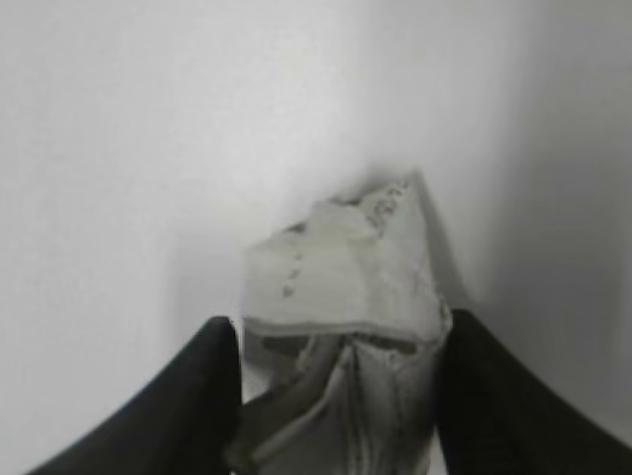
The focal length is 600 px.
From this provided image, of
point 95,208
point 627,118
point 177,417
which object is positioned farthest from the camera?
point 95,208

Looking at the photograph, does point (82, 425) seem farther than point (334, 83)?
Yes

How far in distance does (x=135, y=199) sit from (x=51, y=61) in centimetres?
3.0

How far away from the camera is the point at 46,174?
0.409ft

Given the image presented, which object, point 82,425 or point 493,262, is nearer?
point 493,262

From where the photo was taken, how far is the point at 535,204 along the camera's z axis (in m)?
0.111

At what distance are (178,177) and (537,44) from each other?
0.072 m

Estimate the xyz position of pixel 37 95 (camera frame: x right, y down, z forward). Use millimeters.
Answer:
(-54, -28, 120)

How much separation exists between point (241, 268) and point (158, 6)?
0.052 m

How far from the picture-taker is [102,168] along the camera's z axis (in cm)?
12.2

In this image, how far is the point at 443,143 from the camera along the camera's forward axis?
0.362ft

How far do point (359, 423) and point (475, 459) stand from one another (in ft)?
0.063

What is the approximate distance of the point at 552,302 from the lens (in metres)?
0.115

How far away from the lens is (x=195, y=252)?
12.4 centimetres

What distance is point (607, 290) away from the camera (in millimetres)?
113

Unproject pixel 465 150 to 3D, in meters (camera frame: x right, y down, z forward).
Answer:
(0.028, -0.016, 0.110)

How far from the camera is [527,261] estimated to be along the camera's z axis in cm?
11.4

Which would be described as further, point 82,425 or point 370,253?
point 82,425

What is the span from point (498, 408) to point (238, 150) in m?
0.067

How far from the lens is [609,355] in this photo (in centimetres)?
11.6

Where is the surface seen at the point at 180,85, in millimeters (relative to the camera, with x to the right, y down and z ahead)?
(-26, -29, 115)

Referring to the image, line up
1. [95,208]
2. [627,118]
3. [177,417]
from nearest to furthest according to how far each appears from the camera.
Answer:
[177,417] < [627,118] < [95,208]

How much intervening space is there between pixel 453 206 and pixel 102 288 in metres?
0.075
